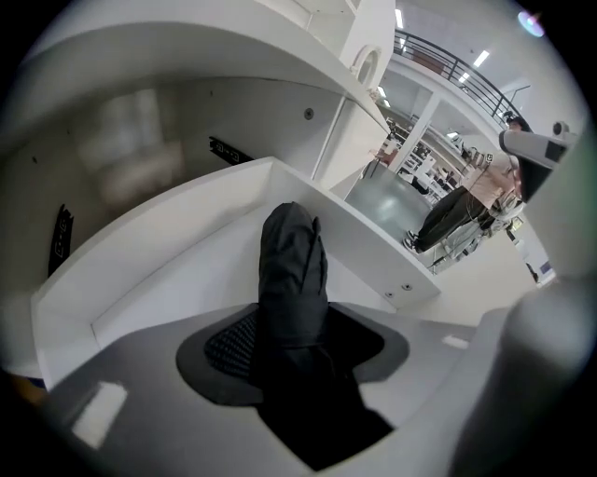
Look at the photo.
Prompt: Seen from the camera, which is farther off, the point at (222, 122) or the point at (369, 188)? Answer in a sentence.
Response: Depth comparison of the point at (222, 122) and the point at (369, 188): the farther is the point at (369, 188).

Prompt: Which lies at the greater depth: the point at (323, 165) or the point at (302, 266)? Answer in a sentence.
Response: Between the point at (323, 165) and the point at (302, 266), the object deeper in the scene is the point at (323, 165).

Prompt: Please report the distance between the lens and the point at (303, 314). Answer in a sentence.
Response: Relative to the camera, the point at (303, 314) sits at a depth of 0.10 m.

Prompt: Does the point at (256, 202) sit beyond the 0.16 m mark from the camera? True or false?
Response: true

